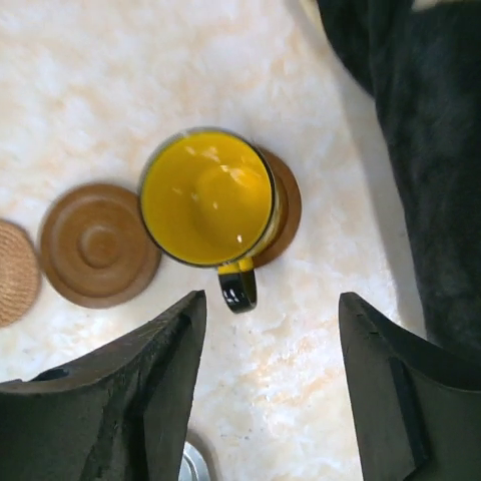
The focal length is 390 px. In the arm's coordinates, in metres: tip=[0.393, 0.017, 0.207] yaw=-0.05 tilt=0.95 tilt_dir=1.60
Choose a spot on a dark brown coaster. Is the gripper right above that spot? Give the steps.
Dark brown coaster: at (98, 255)
Where the gripper would land: (299, 284)
Error right in the image ≈ -0.174 m
Error up in the image ≈ 0.022 m
Image right, in the arm's axes = (cos(yaw), sin(yaw)) = (cos(-0.05), sin(-0.05)) = (0.999, -0.050)
Image up, in the arm's axes = (-sin(yaw), cos(yaw)) = (0.050, 0.999)
Move = error right × image right + error up × image up = -0.174 × (0.999, -0.050) + 0.022 × (0.050, 0.999) = (-0.173, 0.031) m
New position = tip + move = (0.393, 0.017) + (-0.173, 0.031) = (0.220, 0.048) m
Distance to move = √((-0.173)² + 0.031²) = 0.176 m
Lined up (within 0.02 m)? 0.176 ≥ 0.02, so no
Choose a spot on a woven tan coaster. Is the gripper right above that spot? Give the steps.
Woven tan coaster: at (0, 273)
Where the gripper would land: (299, 284)
Error right in the image ≈ -0.269 m
Error up in the image ≈ 0.006 m
Image right, in the arm's axes = (cos(yaw), sin(yaw)) = (cos(-0.05), sin(-0.05)) = (0.999, -0.050)
Image up, in the arm's axes = (-sin(yaw), cos(yaw)) = (0.050, 0.999)
Move = error right × image right + error up × image up = -0.269 × (0.999, -0.050) + 0.006 × (0.050, 0.999) = (-0.268, 0.019) m
New position = tip + move = (0.393, 0.017) + (-0.268, 0.019) = (0.125, 0.036) m
Distance to move = √((-0.268)² + 0.019²) = 0.269 m
Lined up (within 0.02 m)? 0.269 ≥ 0.02, so no
